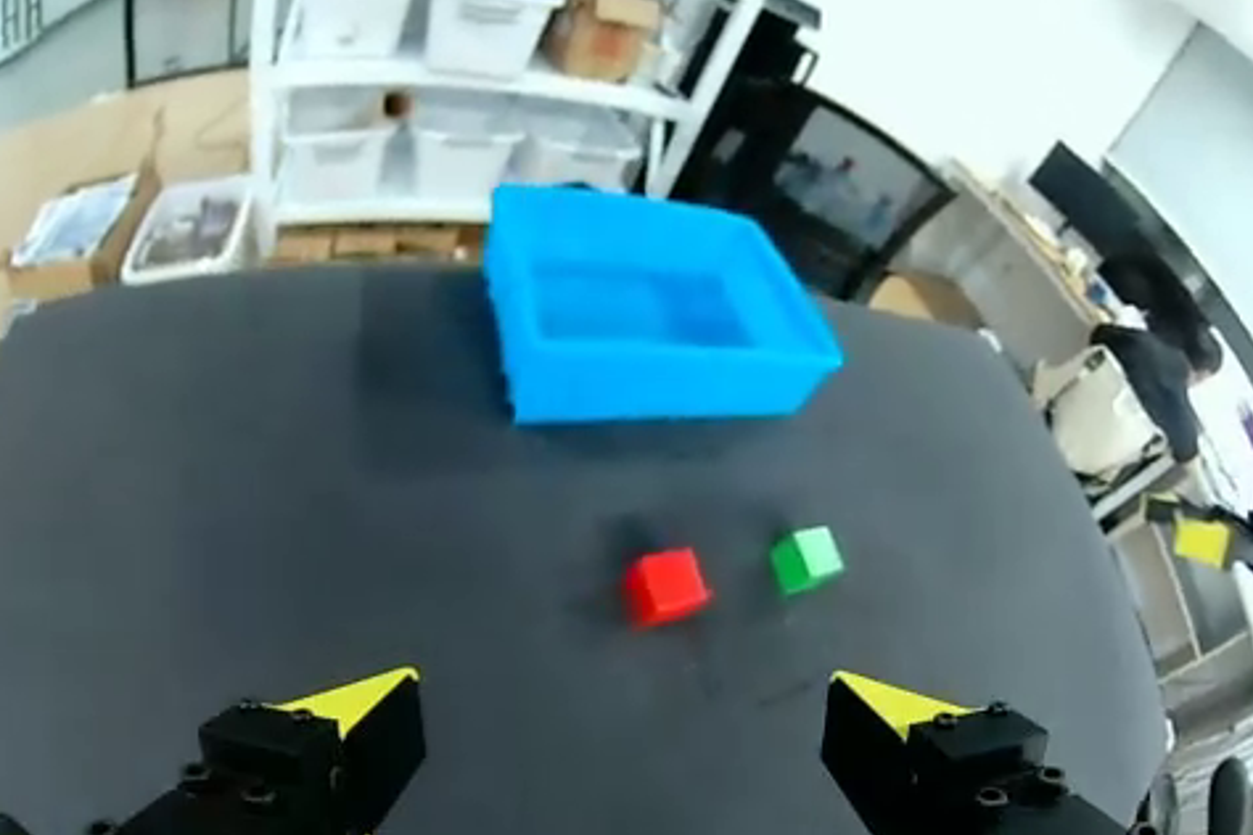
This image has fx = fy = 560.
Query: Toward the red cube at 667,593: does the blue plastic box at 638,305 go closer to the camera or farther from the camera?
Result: Closer
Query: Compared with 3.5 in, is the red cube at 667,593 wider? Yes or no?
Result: No
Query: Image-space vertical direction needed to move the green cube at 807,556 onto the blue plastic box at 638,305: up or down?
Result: Up
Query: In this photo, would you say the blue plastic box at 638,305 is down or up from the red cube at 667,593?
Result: Up
